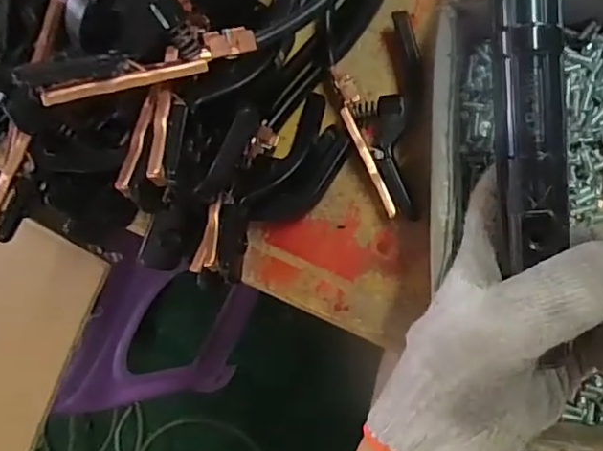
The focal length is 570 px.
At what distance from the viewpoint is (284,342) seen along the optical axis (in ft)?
4.20

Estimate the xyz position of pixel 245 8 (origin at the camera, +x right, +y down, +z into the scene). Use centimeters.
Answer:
(-2.9, -11.8, 32.0)

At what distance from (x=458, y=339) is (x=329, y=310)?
0.14 metres

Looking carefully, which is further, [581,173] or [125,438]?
[125,438]

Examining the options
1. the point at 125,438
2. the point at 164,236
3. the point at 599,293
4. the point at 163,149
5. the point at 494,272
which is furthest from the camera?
the point at 125,438

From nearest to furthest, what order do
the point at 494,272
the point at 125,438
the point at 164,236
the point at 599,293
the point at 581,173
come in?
the point at 599,293, the point at 494,272, the point at 581,173, the point at 164,236, the point at 125,438

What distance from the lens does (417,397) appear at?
0.23 meters

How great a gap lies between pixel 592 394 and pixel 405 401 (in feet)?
0.42

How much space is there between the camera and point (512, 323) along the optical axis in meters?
0.21

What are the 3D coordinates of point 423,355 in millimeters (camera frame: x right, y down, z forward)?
(52, 56, 237)

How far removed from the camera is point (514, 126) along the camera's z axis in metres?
0.23

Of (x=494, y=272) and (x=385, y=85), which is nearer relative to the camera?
(x=494, y=272)

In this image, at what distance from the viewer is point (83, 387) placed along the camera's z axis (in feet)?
2.68

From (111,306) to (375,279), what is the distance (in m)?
0.50

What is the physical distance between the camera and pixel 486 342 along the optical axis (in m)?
0.22

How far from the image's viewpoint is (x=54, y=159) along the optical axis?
320mm

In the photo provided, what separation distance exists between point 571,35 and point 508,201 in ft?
0.43

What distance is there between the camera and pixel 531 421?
0.24 m

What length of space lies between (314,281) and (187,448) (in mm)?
1063

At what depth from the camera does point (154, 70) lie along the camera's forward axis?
27.1cm

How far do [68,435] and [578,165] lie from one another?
1303 mm

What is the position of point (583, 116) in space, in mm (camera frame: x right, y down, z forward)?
(155, -60, 296)

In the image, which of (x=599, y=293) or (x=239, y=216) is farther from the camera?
(x=239, y=216)
